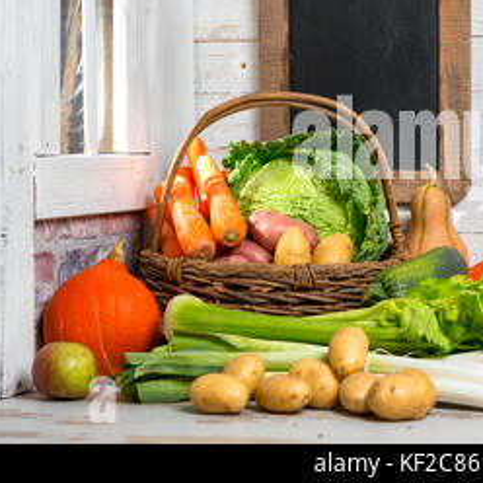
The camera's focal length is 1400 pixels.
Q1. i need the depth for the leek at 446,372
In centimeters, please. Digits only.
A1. 149.4

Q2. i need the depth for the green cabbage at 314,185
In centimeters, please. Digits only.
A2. 182.8

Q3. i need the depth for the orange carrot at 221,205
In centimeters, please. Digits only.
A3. 176.8

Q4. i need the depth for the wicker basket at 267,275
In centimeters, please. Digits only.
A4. 163.8

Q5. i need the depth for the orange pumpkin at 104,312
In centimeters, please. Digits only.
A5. 159.7

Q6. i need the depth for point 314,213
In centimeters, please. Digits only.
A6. 181.8

